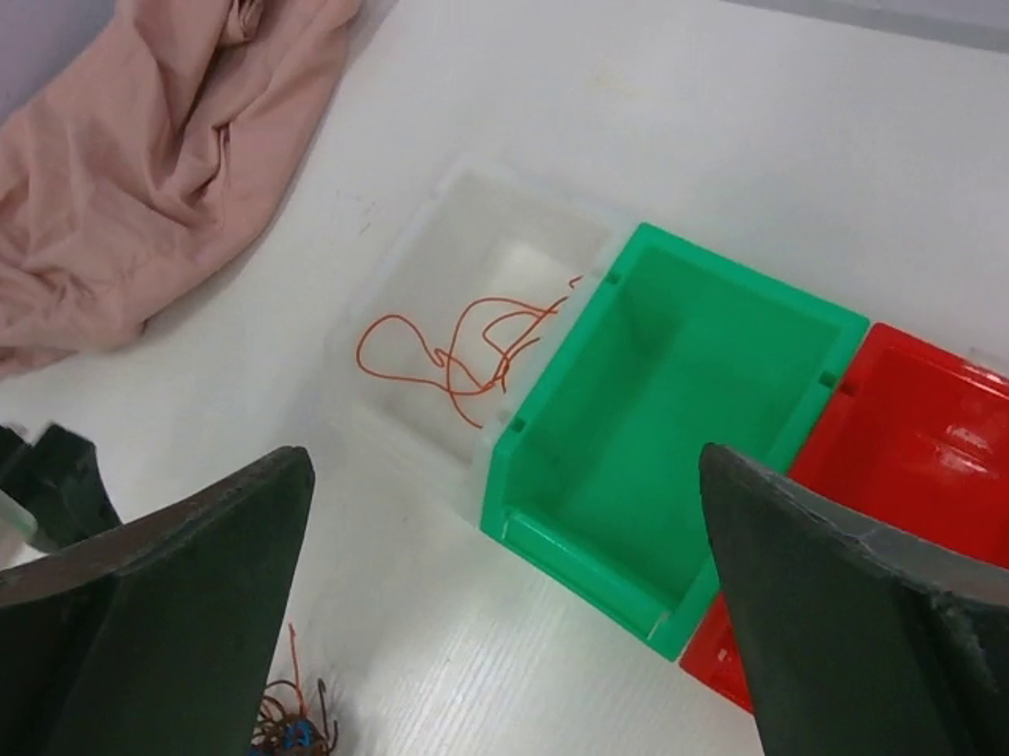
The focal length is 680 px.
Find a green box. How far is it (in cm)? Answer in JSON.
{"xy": [703, 355], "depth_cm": 39.7}
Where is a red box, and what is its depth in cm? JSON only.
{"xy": [945, 449], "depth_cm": 34.7}
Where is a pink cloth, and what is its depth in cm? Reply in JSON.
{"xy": [128, 181], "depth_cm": 51.9}
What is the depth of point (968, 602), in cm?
6.4
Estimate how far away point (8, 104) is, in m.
0.605
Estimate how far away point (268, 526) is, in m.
0.123
